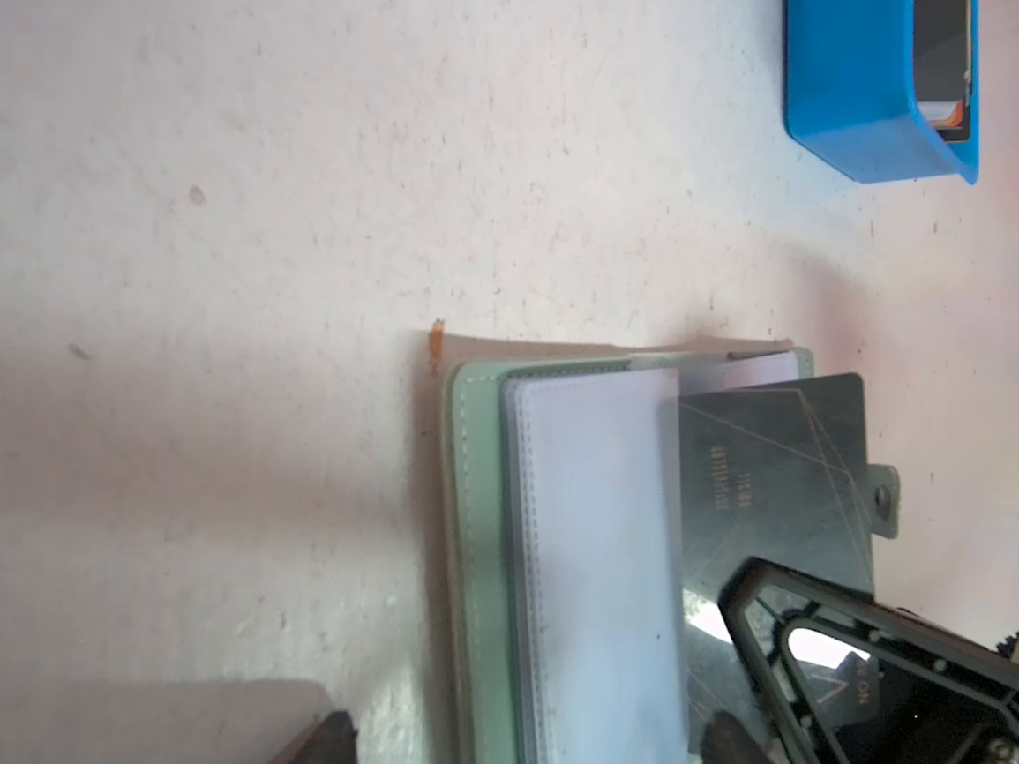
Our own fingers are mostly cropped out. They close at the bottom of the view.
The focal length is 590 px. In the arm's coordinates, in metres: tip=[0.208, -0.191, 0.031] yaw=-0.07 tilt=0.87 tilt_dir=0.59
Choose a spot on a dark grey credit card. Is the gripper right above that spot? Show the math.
Dark grey credit card: pixel (767, 461)
Spot straight below the gripper: (474, 729)
Gap right in the image ≈ 0.079 m
Gap up in the image ≈ 0.042 m
Image right, in the arm's axes = (cos(yaw), sin(yaw)) = (cos(-0.07), sin(-0.07)) = (0.998, -0.070)
Image up, in the arm's axes = (-sin(yaw), cos(yaw)) = (0.070, 0.998)
Move = gap right * image right + gap up * image up = 0.079 * (0.998, -0.070) + 0.042 * (0.070, 0.998) = (0.082, 0.036) m
Goal = tip + move = (0.208, -0.191) + (0.082, 0.036) = (0.290, -0.155) m
Distance to move = sqrt(0.082^2 + 0.036^2) = 0.090 m
Lined up (within 0.02 m)? 0.090 >= 0.02, so no
